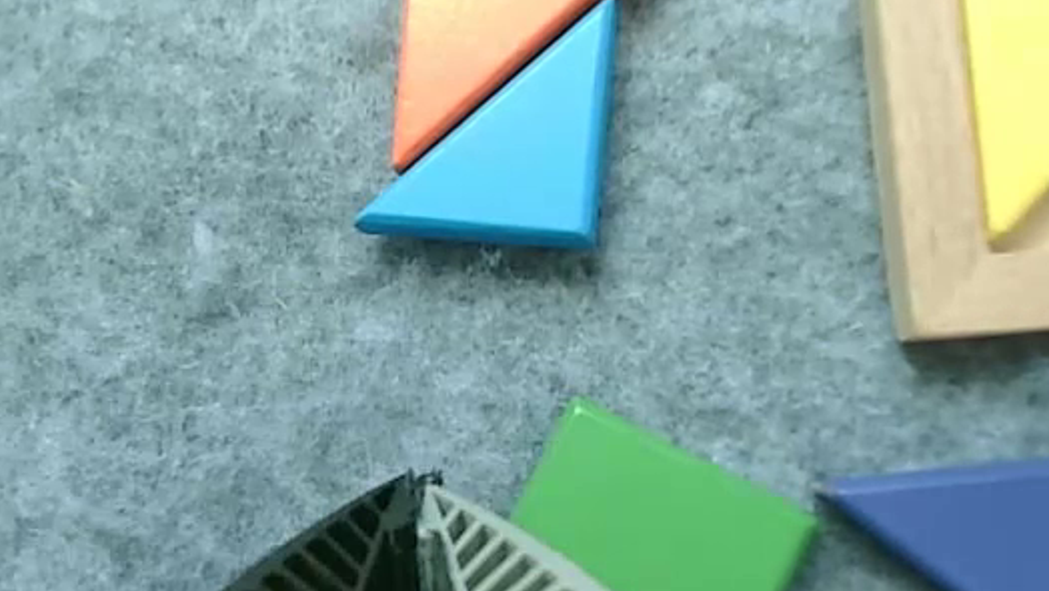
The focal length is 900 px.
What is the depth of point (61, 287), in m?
0.145
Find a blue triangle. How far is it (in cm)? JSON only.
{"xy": [515, 177], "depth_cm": 12.5}
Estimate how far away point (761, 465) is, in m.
0.126
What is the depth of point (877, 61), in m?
0.120
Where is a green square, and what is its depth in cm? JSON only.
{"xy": [697, 547], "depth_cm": 11.8}
